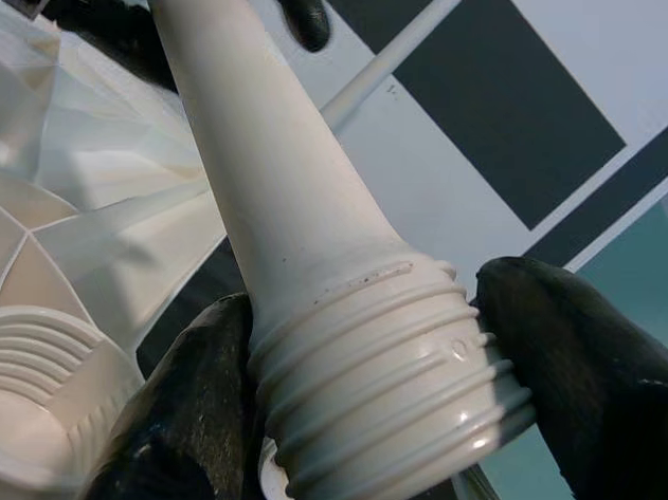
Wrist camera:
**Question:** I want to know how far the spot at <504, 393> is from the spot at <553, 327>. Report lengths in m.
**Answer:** 0.013 m

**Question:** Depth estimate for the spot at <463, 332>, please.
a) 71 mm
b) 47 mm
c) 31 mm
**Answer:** a) 71 mm

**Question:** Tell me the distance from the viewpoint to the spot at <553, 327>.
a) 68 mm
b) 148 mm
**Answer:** a) 68 mm

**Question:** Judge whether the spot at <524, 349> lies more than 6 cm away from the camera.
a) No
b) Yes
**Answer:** b) Yes

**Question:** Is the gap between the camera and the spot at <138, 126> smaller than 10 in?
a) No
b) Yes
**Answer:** a) No

